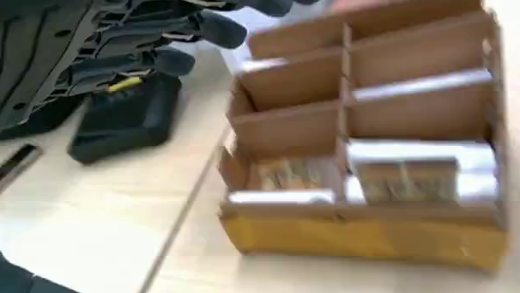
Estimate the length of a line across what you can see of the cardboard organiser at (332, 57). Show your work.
Real size ~ 20.1 cm
Edges: (363, 9), (363, 257)
Apparent size = 257 - 9 = 248 px
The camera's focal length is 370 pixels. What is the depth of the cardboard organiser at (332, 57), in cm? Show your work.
Distance = focal length * real size / apparent size = 370 * 20.1 / 248 = 30.0 cm
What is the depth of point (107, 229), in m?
0.461
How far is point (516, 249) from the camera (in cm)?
26.3
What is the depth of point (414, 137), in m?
0.303
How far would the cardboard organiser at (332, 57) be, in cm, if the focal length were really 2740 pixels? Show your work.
Distance = focal length * real size / apparent size = 2740 * 20.1 / 248 = 222.1 cm
